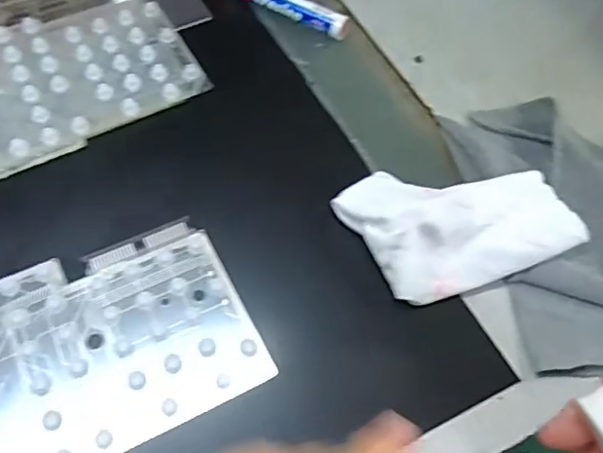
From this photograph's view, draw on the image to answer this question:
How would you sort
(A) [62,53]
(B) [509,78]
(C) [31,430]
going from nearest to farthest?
(C) [31,430] → (A) [62,53] → (B) [509,78]

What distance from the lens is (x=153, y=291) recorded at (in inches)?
11.75

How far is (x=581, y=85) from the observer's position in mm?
411

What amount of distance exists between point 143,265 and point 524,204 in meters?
0.21

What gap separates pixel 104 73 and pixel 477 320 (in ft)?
0.92

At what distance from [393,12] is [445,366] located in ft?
0.90

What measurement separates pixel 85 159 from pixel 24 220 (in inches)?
2.06

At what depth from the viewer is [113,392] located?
27.1 cm

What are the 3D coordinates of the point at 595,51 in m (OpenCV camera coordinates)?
(0.220, -0.131, 0.437)

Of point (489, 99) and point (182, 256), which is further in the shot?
point (489, 99)

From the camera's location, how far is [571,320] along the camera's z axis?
0.32 meters

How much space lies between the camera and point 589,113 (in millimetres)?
390

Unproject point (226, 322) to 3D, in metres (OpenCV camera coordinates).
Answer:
(-0.040, 0.051, 0.293)

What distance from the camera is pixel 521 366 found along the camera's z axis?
301 mm

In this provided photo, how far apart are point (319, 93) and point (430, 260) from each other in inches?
5.80

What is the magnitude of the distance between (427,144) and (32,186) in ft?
0.81

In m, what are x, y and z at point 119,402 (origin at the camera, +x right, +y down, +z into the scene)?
(-0.089, 0.086, 0.269)

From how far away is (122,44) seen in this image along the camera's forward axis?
384mm

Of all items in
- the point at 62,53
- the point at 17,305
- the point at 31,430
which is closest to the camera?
the point at 31,430

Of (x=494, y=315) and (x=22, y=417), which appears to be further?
(x=494, y=315)

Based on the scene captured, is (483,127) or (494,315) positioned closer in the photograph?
(494,315)

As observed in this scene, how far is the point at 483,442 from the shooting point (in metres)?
0.28

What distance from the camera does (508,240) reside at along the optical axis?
1.035ft
